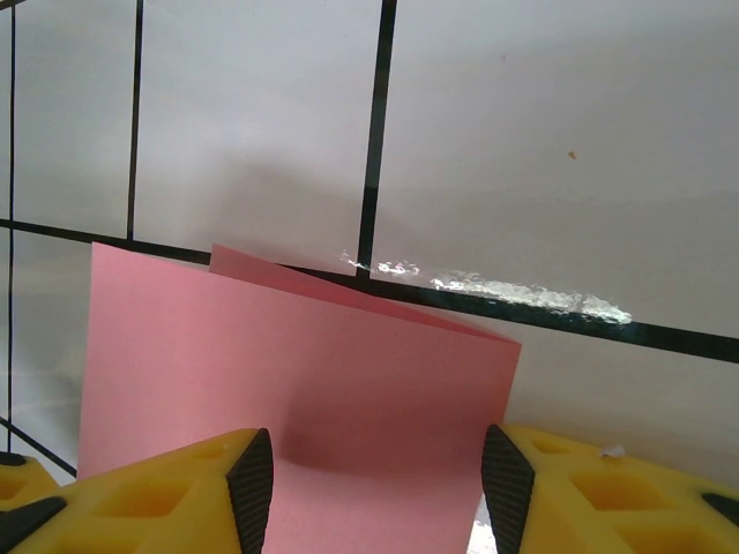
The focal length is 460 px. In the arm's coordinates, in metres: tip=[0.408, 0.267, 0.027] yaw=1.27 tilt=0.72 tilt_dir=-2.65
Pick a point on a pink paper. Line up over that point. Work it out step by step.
Pink paper: at (378, 404)
Where the gripper would land: (404, 435)
Offset right in the image ~ -0.006 m
Offset up in the image ~ 0.006 m
Image right, in the arm's axes = (cos(yaw), sin(yaw)) = (cos(1.27), sin(1.27)) = (0.296, 0.955)
Image up, in the arm's axes = (-sin(yaw), cos(yaw)) = (-0.955, 0.296)
Move = offset right * image right + offset up * image up = -0.006 * (0.296, 0.955) + 0.006 * (-0.955, 0.296) = (-0.008, -0.004) m
New position = tip + move = (0.408, 0.267) + (-0.008, -0.004) = (0.400, 0.263) m
Length of the move = sqrt((-0.008)**2 + (-0.004)**2) = 0.009 m
Lined up before moving (within 0.02 m)? 0.009 < 0.02, so yes
